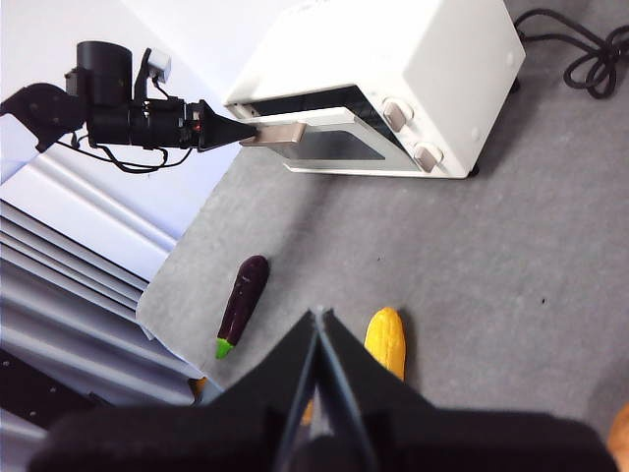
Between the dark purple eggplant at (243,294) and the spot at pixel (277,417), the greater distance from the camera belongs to the dark purple eggplant at (243,294).
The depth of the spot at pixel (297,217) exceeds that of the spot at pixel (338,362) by 662 mm.
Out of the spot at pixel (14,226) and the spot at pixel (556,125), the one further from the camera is the spot at pixel (14,226).
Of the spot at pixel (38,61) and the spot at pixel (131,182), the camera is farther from the spot at pixel (131,182).
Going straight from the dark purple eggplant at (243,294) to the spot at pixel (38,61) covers 1043 mm.
